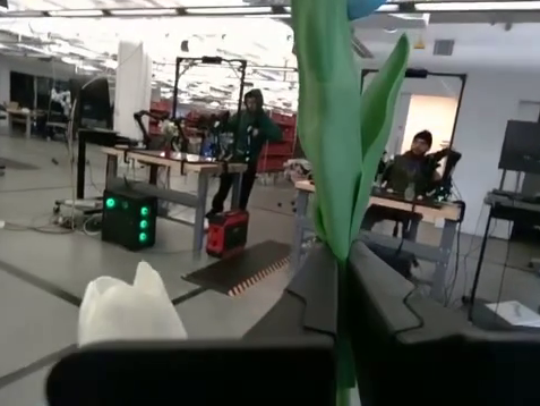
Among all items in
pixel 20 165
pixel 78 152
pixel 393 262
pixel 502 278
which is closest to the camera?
pixel 393 262

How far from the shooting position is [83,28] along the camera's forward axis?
4807 mm

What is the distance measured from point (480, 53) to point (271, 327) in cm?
633.0

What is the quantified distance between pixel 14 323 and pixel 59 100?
3.85 m

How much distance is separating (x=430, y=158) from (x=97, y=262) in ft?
9.12

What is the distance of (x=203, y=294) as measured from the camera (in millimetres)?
2665

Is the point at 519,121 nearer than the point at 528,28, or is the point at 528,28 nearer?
the point at 519,121

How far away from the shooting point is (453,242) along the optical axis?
259.6cm

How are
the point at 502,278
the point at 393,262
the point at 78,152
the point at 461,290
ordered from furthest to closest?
the point at 78,152 > the point at 502,278 > the point at 461,290 > the point at 393,262

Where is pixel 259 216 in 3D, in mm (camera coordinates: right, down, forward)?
(-128, 174, 4989)

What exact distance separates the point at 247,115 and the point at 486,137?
3789mm

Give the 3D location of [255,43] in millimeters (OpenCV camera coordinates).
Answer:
(-187, -2097, 4836)

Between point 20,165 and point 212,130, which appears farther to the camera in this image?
point 20,165

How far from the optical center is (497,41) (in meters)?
5.03

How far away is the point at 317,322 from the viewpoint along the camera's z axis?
62mm

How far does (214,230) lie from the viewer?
333.5 cm

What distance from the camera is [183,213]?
386.7 centimetres

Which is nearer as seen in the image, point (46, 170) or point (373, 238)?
point (373, 238)

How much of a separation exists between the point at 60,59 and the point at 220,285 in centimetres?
406.5

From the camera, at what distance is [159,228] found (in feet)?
12.77

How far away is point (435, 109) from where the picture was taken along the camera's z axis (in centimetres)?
319.3

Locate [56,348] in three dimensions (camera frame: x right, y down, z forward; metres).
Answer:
(-1.091, 0.745, 1.950)

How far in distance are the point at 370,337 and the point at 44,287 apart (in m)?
2.97
